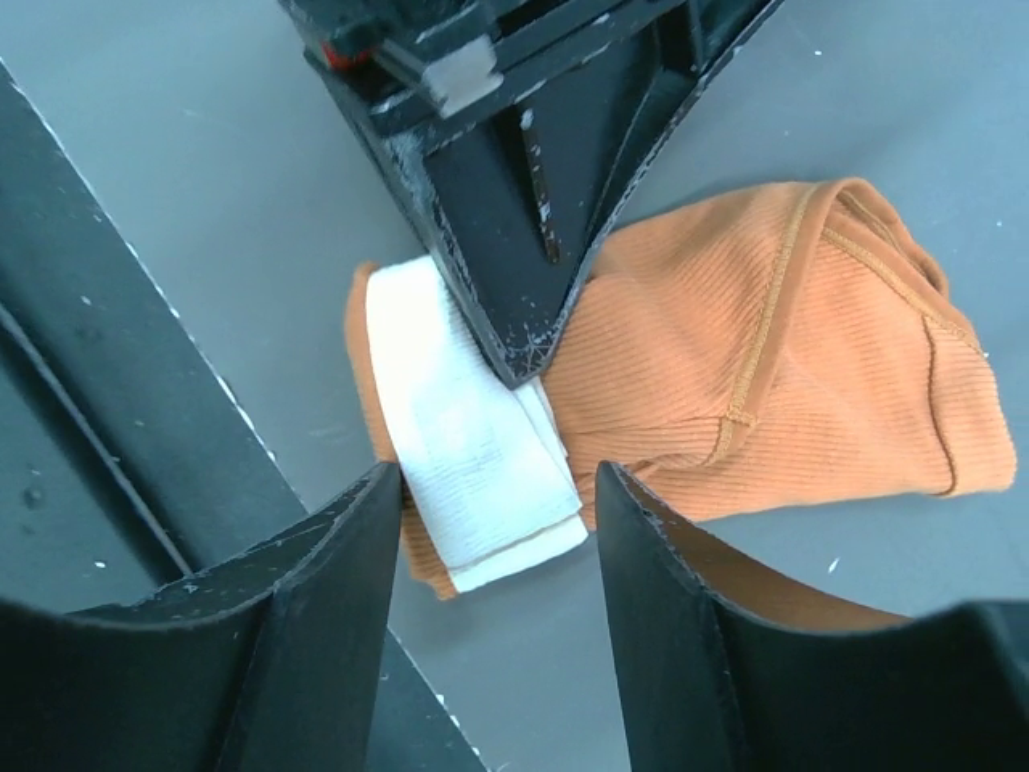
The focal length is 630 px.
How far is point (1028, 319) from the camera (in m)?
0.215
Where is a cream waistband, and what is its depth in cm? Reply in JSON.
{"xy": [475, 435], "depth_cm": 15.1}
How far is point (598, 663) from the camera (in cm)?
18.3
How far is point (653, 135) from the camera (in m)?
0.130
